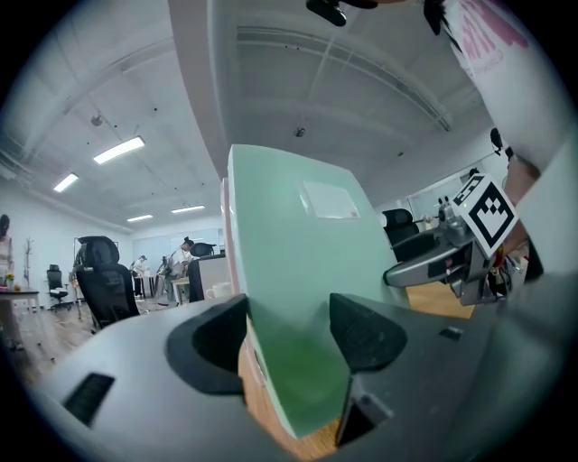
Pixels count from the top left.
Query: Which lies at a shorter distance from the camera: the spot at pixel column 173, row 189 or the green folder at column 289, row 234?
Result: The green folder at column 289, row 234, it seems.
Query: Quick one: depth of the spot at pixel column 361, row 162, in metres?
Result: Around 4.135 metres.
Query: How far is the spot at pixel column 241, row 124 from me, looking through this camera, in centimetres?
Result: 227.0 centimetres from the camera.
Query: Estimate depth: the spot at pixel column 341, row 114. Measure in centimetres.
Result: Its depth is about 233.5 centimetres.
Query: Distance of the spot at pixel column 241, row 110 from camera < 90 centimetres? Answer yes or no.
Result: No
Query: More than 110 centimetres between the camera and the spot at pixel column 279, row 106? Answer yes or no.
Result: Yes
